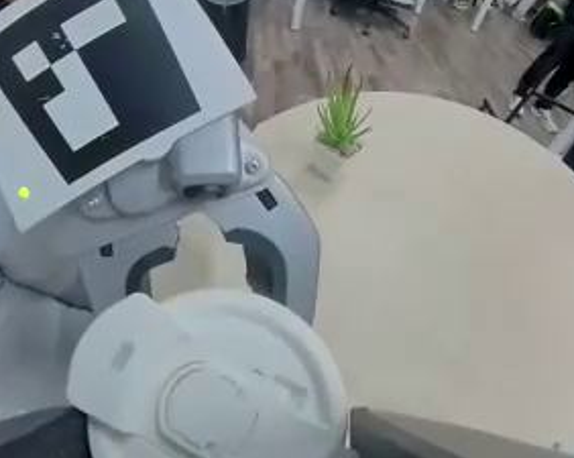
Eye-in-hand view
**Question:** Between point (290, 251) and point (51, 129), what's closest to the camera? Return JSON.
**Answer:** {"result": "point (51, 129)"}

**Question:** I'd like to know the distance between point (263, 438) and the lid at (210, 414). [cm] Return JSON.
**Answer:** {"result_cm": 1.5}

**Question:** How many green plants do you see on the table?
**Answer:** There is one green plant on the table.

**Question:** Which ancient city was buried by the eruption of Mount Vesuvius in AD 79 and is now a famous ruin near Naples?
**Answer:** Pompeii

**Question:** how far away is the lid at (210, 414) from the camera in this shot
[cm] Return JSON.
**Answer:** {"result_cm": 6.6}

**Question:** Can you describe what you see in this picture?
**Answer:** I see a pale round table with a small green potted plant on it, a grey robotic device with a black-and-white marker panel, and a white lidded object close to me between dark gripper fingers.

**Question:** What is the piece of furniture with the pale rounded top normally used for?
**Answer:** It is normally used for placing things on, or for sitting around to work or eat.

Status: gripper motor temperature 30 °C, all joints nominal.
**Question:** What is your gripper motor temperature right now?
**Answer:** My gripper motor temperature is 30 °C.

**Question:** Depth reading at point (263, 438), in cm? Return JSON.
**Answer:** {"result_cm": 6.7}

